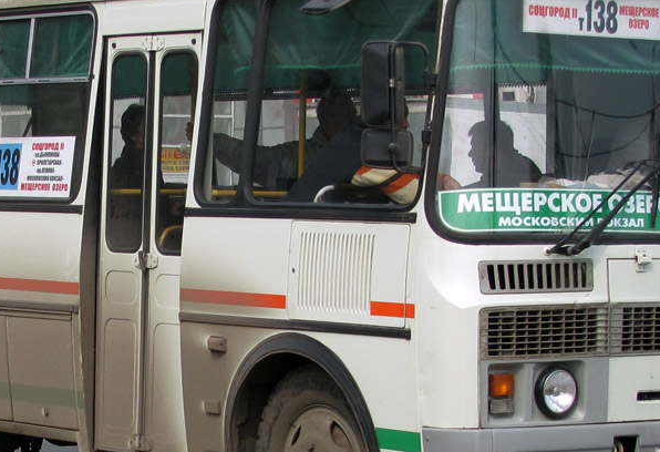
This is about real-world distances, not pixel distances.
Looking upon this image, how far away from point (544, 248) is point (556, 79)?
0.72 meters

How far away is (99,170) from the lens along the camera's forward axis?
362 inches

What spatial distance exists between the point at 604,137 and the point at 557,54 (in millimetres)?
408

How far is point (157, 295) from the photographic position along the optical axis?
878cm

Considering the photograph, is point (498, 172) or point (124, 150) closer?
point (498, 172)

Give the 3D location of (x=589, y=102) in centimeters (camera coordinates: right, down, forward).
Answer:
(108, -51, 767)

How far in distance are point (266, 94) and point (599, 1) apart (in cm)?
156

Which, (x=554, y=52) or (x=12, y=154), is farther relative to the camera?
(x=12, y=154)

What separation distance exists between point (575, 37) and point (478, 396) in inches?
61.6

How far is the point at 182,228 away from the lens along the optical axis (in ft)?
28.5

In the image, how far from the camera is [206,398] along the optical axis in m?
8.48

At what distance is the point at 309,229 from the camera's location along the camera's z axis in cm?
798

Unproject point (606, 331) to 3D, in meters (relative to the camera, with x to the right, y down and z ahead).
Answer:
(1.13, 0.43, 7.58)

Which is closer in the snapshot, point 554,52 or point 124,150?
point 554,52

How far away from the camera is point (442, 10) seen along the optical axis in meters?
7.52

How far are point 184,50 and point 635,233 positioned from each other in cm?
241

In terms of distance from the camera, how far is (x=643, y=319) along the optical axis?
7699mm

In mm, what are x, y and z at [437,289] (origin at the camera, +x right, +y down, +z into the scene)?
(428, 252, 7315)

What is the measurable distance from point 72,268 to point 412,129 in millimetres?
2399

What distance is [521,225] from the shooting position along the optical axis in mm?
7410

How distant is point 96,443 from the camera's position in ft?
30.0
